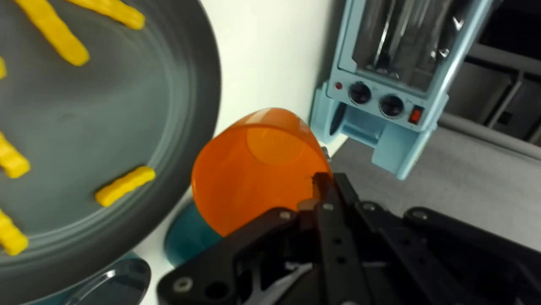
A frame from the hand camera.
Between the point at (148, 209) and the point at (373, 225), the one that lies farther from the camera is the point at (148, 209).
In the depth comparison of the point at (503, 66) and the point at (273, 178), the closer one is the point at (273, 178).
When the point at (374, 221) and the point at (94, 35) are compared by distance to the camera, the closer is the point at (374, 221).
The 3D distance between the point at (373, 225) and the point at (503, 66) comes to 3749 mm.
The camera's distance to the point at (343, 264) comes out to 87 mm.
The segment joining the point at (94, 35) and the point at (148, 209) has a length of 174 mm.
